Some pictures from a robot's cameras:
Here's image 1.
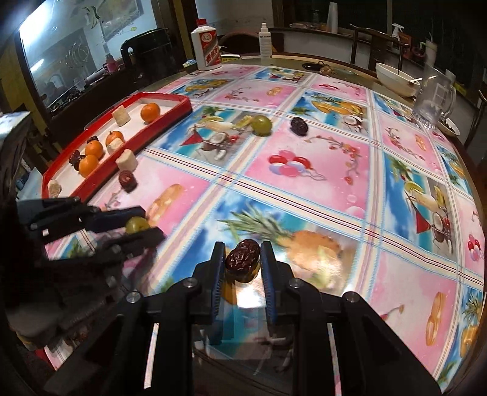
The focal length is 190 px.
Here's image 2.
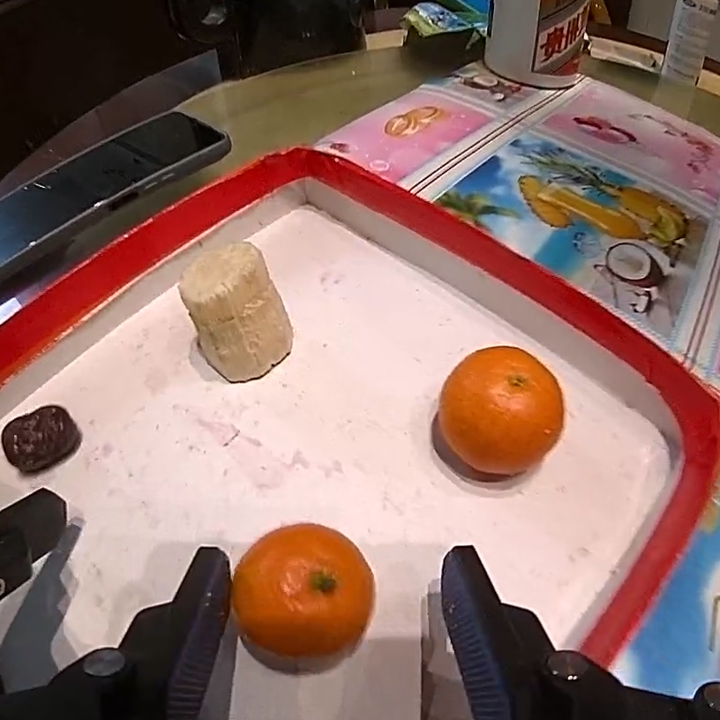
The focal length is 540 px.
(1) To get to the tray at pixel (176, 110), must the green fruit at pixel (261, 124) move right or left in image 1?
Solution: left
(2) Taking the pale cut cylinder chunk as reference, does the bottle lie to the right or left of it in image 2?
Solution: right
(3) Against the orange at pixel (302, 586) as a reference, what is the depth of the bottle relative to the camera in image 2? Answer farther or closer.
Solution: farther
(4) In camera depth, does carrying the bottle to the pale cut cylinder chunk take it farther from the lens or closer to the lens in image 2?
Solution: closer
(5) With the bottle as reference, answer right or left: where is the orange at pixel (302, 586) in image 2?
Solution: left
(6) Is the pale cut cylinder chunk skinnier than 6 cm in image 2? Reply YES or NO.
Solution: YES
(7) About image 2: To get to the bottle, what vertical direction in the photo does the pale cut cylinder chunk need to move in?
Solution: up
